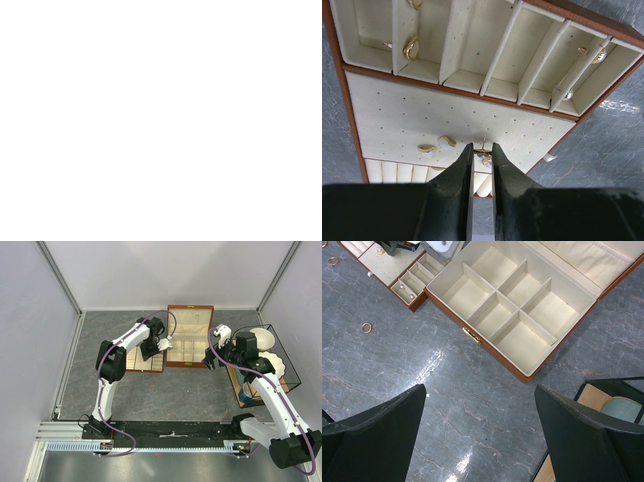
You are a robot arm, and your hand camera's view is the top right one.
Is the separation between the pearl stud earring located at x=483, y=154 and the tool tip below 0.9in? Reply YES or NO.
YES
